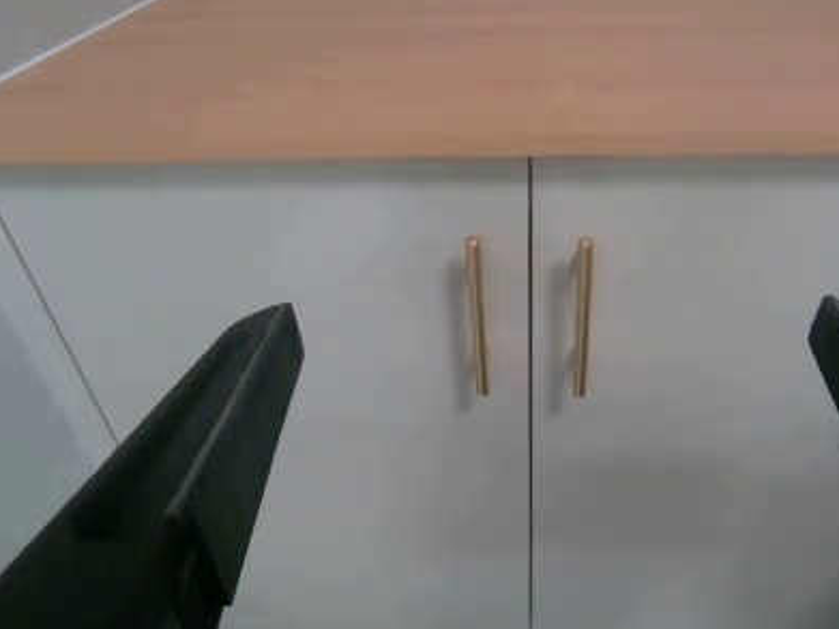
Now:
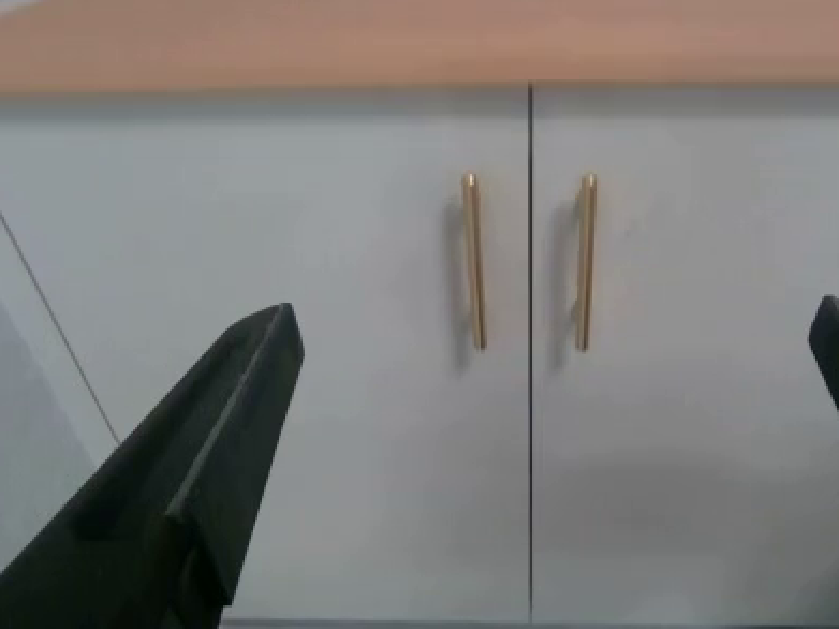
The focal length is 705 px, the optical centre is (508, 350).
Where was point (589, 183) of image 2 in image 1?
[585, 246]
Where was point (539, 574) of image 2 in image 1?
[539, 596]
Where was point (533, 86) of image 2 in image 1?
[532, 160]
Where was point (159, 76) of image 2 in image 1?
[179, 148]
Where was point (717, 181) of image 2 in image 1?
[707, 241]
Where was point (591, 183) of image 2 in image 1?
[587, 246]
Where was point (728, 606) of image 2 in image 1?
[722, 627]
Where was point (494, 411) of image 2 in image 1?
[495, 447]
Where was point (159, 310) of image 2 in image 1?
[176, 355]
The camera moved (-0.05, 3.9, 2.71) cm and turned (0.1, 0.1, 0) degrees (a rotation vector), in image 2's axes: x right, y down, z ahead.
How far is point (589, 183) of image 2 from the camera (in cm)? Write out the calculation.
Same point in image 1: (585, 246)
Lens distortion: small
Corrected for the turn = (585, 246) rotated by (-0.1, -0.1, 0) degrees = (584, 247)
Parallax in y = 247 − 183 = 64 px
Pixels from centre = 247 − 350 = -103 px
Depth = (focal length × move down − pixels from centre × move ahead) ÷ parallax = (705 × 3.9 − (-103) × 2.71) ÷ 64 = (2749.5 − (-279.13)) ÷ 64 = 3028.63 ÷ 64 = 47.3 cm
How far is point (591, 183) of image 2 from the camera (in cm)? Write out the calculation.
Same point in image 1: (587, 246)
Lens distortion: small
Corrected for the turn = (587, 246) rotated by (-0.1, -0.1, 0) degrees = (586, 247)
Parallax in y = 247 − 183 = 64 px
Pixels from centre = 247 − 350 = -103 px
Depth = (focal length × move down − pixels from centre × move ahead) ÷ parallax = (705 × 3.9 − (-103) × 2.71) ÷ 64 = (2749.5 − (-279.13)) ÷ 64 = 3028.63 ÷ 64 = 47.3 cm
